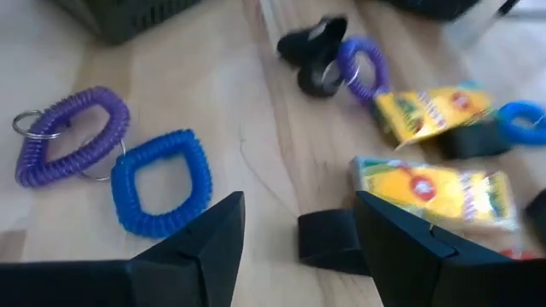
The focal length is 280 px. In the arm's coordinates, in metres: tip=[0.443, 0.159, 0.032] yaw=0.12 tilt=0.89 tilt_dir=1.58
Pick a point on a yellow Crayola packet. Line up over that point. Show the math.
Yellow Crayola packet: pixel (421, 113)
Going straight down, the gripper lands at: (288, 226)
Error right in the image: about 0.086 m
Error up in the image: about 0.073 m
Image right, in the arm's axes = (cos(yaw), sin(yaw)) = (cos(0.12), sin(0.12)) = (0.993, 0.120)
Image up, in the arm's axes = (-sin(yaw), cos(yaw)) = (-0.120, 0.993)
Move = error right * image right + error up * image up = 0.086 * (0.993, 0.120) + 0.073 * (-0.120, 0.993) = (0.077, 0.083) m
New position = tip + move = (0.443, 0.159) + (0.077, 0.083) = (0.520, 0.242) m
Distance to move = sqrt(0.077^2 + 0.083^2) = 0.113 m
Lined up before the move (within 0.02 m)? 0.113 >= 0.02, so no
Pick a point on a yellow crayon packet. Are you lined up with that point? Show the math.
Yellow crayon packet: pixel (461, 199)
Going straight down, the gripper lands at: (288, 226)
Error right in the image: about 0.094 m
Error up in the image: about 0.015 m
Image right, in the arm's axes = (cos(yaw), sin(yaw)) = (cos(0.12), sin(0.12)) = (0.993, 0.120)
Image up, in the arm's axes = (-sin(yaw), cos(yaw)) = (-0.120, 0.993)
Move = error right * image right + error up * image up = 0.094 * (0.993, 0.120) + 0.015 * (-0.120, 0.993) = (0.092, 0.026) m
New position = tip + move = (0.443, 0.159) + (0.092, 0.026) = (0.535, 0.185) m
Distance to move = sqrt(0.092^2 + 0.026^2) = 0.096 m
Lined up (within 0.02 m)? 0.096 >= 0.02, so no
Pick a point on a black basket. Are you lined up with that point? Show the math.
Black basket: pixel (116, 18)
Going straight down, the gripper lands at: (288, 226)
Error right in the image: about -0.102 m
Error up in the image: about 0.103 m
Image right, in the arm's axes = (cos(yaw), sin(yaw)) = (cos(0.12), sin(0.12)) = (0.993, 0.120)
Image up, in the arm's axes = (-sin(yaw), cos(yaw)) = (-0.120, 0.993)
Move = error right * image right + error up * image up = -0.102 * (0.993, 0.120) + 0.103 * (-0.120, 0.993) = (-0.114, 0.090) m
New position = tip + move = (0.443, 0.159) + (-0.114, 0.090) = (0.329, 0.249) m
Distance to move = sqrt((-0.114)^2 + 0.090^2) = 0.145 m
Lined up (within 0.02 m)? 0.145 >= 0.02, so no
